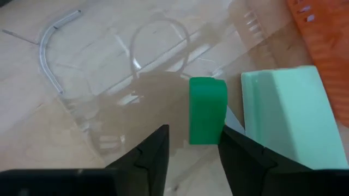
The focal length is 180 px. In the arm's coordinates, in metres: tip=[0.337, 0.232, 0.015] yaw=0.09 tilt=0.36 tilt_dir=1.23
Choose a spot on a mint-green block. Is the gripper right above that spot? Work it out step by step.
Mint-green block: pixel (289, 117)
Where the gripper would land: (192, 130)
Offset right in the image ≈ 0.044 m
Offset up in the image ≈ 0.010 m
Image right, in the arm's axes = (cos(yaw), sin(yaw)) = (cos(0.09), sin(0.09)) = (0.996, 0.090)
Image up, in the arm's axes = (-sin(yaw), cos(yaw)) = (-0.090, 0.996)
Move = offset right × image right + offset up × image up = 0.044 × (0.996, 0.090) + 0.010 × (-0.090, 0.996) = (0.043, 0.014) m
Target = tip + move = (0.337, 0.232) + (0.043, 0.014) = (0.380, 0.246) m
Distance to move = √(0.043² + 0.014²) = 0.045 m
Lined up (within 0.02 m)? 0.045 ≥ 0.02, so no
